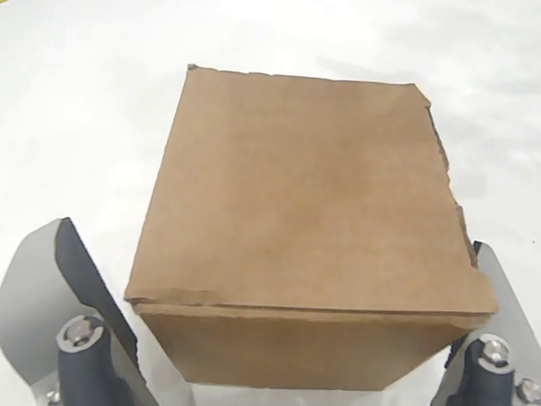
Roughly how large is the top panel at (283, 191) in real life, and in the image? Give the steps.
True span ~ 7.9 cm
Edge pixels: (156, 184), (454, 202)
Span in pixels = sqrt((454 - 156)**2 + (202 - 184)**2) = 299 px
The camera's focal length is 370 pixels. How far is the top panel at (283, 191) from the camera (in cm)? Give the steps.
Depth = focal length * true span / span in pixels = 370 * 7.9 / 299 = 9.8 cm
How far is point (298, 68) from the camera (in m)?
0.260
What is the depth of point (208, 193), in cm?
9.5
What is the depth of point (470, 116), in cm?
25.2
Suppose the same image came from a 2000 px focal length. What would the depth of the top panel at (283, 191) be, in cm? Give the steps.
Depth = focal length * true span / span in pixels = 2000 * 7.9 / 299 = 52.8 cm
